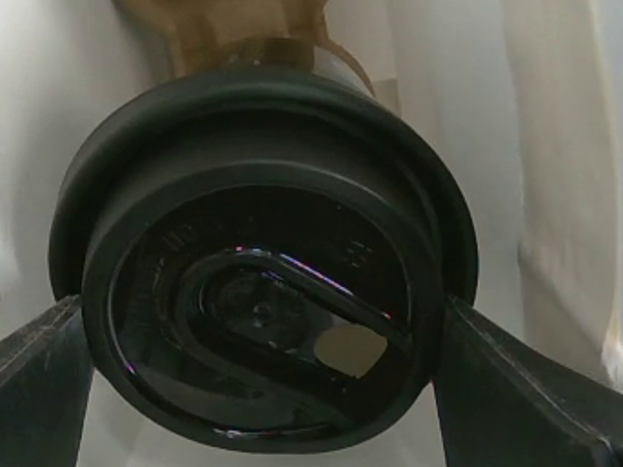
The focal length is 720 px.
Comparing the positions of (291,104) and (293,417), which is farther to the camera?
(293,417)

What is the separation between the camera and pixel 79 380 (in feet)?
0.434

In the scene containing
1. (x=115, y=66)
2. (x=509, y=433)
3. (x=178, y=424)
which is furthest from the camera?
(x=115, y=66)

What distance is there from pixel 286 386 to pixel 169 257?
0.116ft

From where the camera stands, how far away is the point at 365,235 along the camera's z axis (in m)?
0.131

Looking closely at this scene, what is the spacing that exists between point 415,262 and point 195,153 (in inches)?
1.72

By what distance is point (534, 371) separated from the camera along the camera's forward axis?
0.103m

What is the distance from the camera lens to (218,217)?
0.424ft

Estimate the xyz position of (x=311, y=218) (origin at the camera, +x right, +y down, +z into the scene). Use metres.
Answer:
(0.000, -0.003, 0.130)

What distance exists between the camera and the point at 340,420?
5.72 inches

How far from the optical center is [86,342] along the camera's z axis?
0.137m

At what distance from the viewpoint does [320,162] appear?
0.403ft

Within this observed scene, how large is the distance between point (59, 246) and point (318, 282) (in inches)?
2.01

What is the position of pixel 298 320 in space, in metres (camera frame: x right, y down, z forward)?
(-0.003, 0.017, 0.141)

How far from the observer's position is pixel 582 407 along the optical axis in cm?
9.0

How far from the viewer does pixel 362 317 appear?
0.447ft

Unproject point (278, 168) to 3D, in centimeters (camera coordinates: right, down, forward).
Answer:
(-0.6, -1.1, 12.0)

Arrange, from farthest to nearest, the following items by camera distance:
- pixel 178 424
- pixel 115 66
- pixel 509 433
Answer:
pixel 115 66 → pixel 178 424 → pixel 509 433

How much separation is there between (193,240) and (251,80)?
0.102 ft

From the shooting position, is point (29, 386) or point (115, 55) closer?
point (29, 386)

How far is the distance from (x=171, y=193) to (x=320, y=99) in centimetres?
3.2

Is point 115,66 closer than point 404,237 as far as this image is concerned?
No
